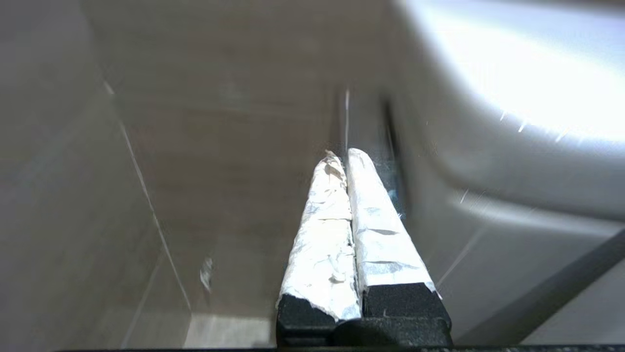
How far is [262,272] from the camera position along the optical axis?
2.436ft

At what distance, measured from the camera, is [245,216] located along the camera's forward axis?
24.70 inches

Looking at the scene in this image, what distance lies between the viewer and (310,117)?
44.6cm

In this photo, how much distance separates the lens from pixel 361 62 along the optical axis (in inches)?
15.16
